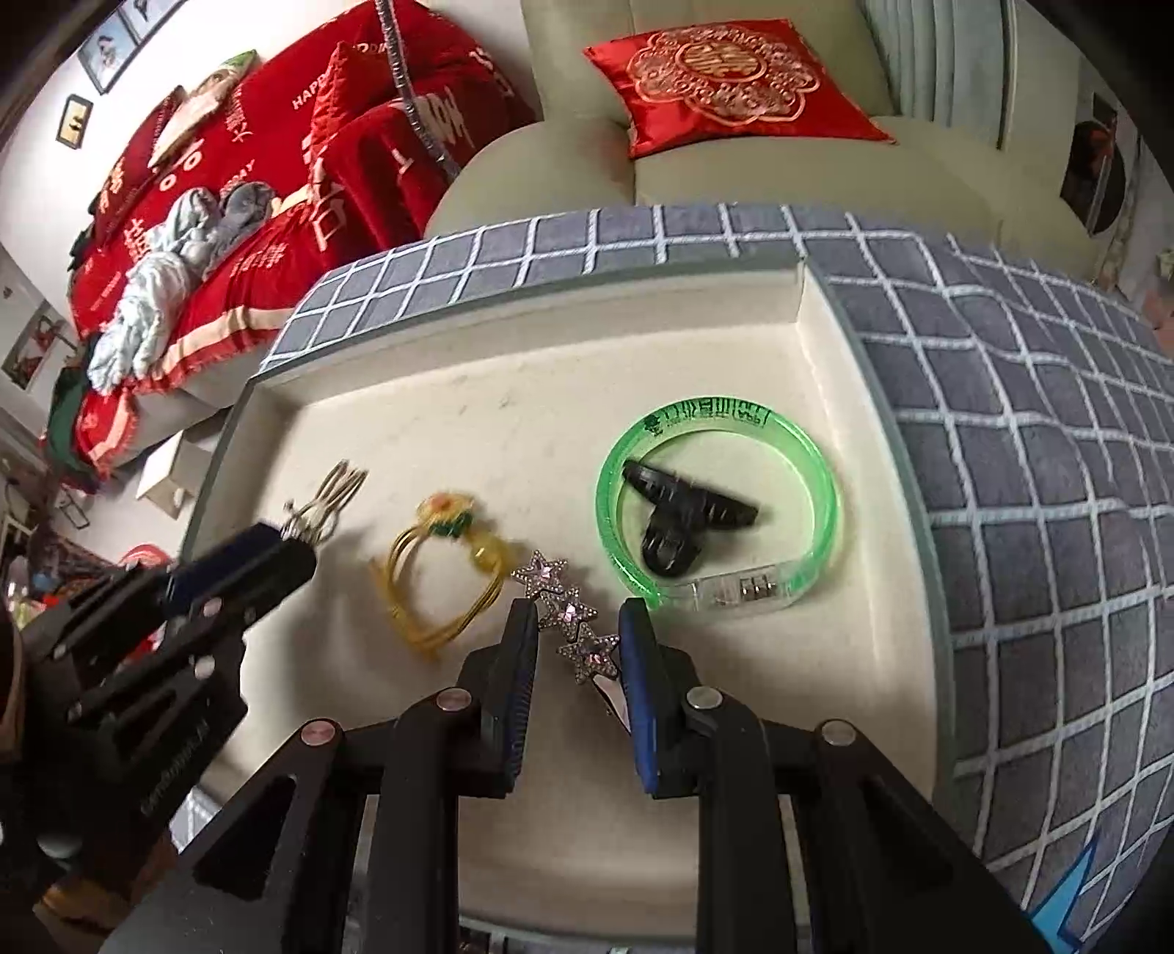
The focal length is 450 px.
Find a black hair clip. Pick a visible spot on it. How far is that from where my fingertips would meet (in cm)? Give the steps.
Where the fingertips would meet: pixel (578, 626), depth ≈ 12.9 cm
Black hair clip: pixel (687, 508), depth ≈ 12.8 cm
Forward = object depth - fingertip depth = 12.8 - 12.9 = -0.1 cm
Right of the fingertips ≈ 3.1 cm
Down from the fingertips ≈ -3.5 cm
Total distance = √(forward² + right² + down²) = √((-0.1)² + 3.1² + (-3.5)²) = 4.7 cm
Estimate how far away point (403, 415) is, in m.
0.196
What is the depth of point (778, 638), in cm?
11.8
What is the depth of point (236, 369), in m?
0.883
